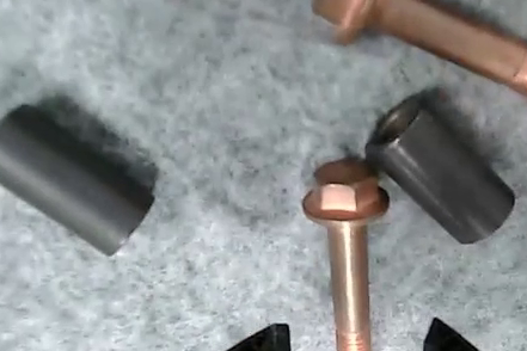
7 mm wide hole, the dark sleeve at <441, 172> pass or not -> no
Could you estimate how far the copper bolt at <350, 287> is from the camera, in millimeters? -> 135 mm
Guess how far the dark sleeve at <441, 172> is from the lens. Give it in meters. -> 0.122 m
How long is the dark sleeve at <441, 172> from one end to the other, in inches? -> 1.5 in
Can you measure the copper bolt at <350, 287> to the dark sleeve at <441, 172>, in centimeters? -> 3.5 cm
